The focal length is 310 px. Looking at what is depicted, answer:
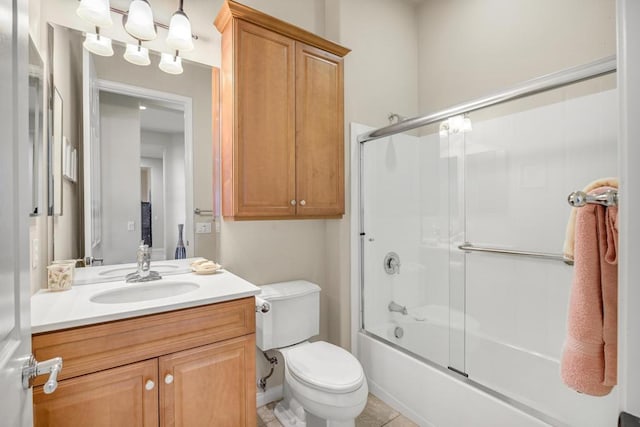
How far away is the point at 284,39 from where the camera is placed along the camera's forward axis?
1.85 meters

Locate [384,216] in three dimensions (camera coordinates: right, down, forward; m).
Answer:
(0.48, 0.02, 2.32)

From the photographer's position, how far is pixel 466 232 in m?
2.14

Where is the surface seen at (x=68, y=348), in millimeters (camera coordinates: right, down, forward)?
(-843, 453, 1050)

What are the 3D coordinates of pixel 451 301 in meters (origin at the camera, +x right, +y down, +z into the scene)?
(0.89, 0.60, 2.13)

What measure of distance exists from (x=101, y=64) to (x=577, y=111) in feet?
8.32

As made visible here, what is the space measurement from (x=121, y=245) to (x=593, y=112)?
8.52 feet

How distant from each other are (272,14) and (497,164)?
1.79 metres

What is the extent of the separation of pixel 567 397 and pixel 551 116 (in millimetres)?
1533

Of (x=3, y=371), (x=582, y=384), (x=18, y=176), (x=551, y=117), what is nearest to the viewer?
(x=3, y=371)

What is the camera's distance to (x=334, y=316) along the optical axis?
7.50 ft

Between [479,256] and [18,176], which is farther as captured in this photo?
[479,256]

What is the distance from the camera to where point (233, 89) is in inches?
66.6

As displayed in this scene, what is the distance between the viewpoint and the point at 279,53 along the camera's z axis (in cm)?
184

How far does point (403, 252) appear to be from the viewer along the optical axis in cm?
233

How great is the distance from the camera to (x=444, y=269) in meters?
2.21

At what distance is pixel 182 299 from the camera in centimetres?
126

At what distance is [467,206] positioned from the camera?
2.14 meters

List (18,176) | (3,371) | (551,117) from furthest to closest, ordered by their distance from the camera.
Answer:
(551,117), (18,176), (3,371)

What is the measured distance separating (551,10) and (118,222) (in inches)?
110

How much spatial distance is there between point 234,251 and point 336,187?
77cm

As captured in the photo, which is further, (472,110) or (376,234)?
(376,234)

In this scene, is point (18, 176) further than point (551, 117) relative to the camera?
No
